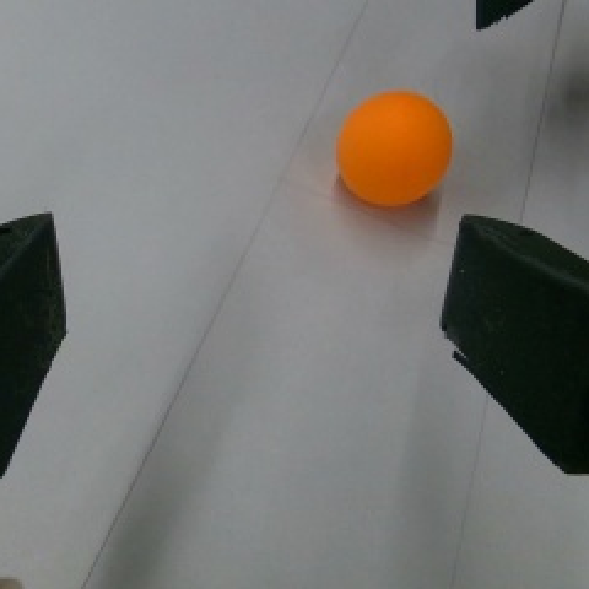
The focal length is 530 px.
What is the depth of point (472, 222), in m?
0.102
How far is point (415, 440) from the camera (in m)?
0.164
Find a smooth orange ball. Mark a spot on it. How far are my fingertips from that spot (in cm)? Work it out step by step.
Where the fingertips would meet: at (243, 271), depth ≈ 10.8 cm
Smooth orange ball: at (396, 133), depth ≈ 17.7 cm
Ahead = object depth - fingertip depth = 17.7 - 10.8 = 6.9 cm
Right of the fingertips ≈ 5.4 cm
Down from the fingertips ≈ -4.9 cm
Total distance = √(ahead² + right² + down²) = √(6.9² + 5.4² + (-4.9)²) = 10.0 cm
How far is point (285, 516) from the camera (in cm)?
15.1
